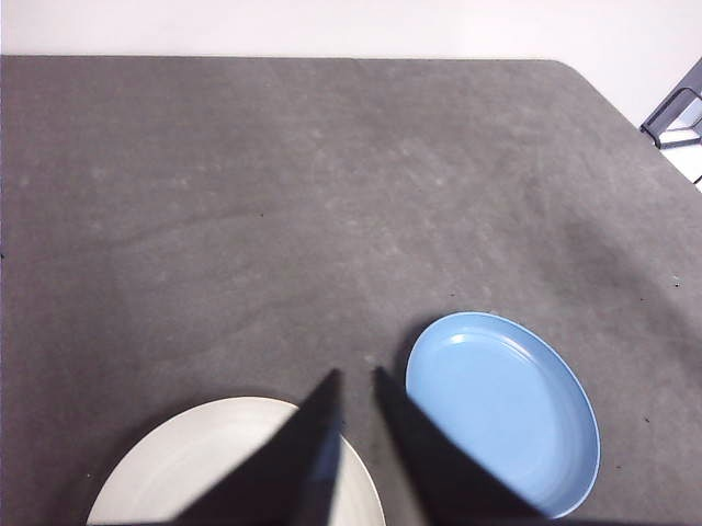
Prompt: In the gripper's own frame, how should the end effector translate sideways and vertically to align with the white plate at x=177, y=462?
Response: left 13.6 centimetres, down 19.8 centimetres

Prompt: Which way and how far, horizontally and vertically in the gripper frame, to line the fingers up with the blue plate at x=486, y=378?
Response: right 12.7 centimetres, down 21.4 centimetres

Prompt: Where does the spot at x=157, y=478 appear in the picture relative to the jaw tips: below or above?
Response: below

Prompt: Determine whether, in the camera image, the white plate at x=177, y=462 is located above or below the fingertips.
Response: below

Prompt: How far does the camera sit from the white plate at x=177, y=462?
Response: 37.1 centimetres

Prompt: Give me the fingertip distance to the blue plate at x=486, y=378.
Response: 40.9 centimetres

